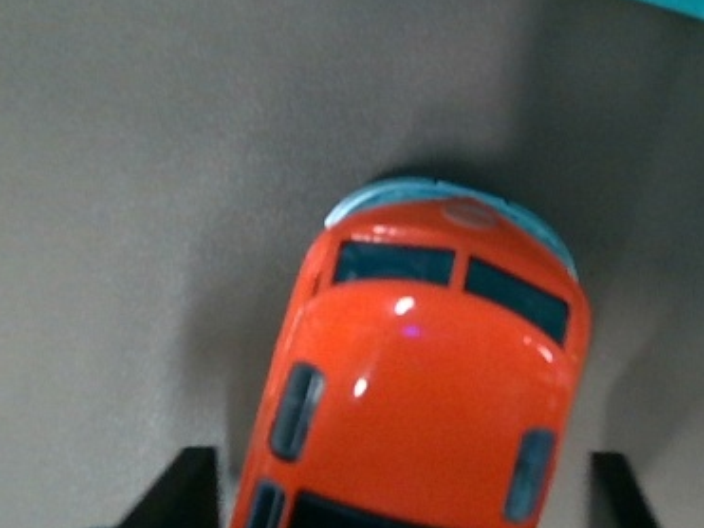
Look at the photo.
From fingertips to the small orange-red toy bus near <408, 468>, what's the distance? Use cm. roughly 6.5 centimetres
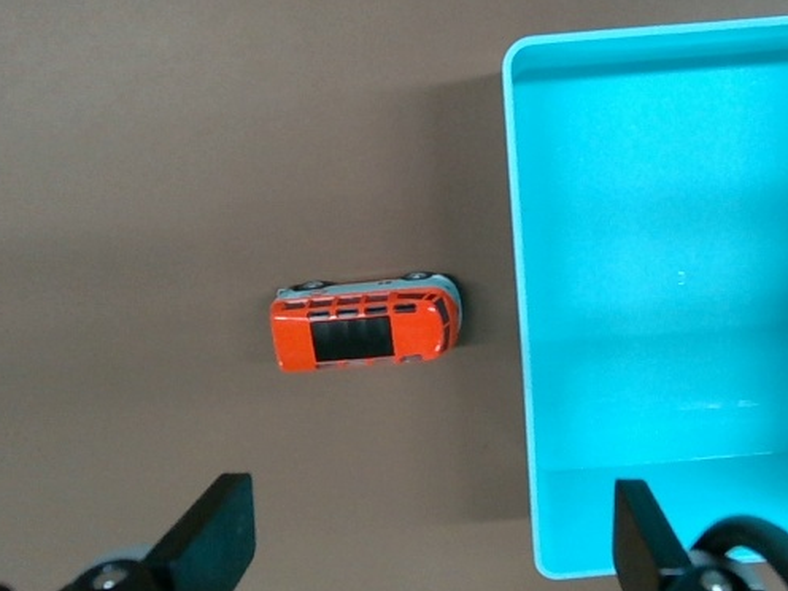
From fingertips to the bus near <366, 329>, what's the distance? Use cm. roughly 23.3 centimetres
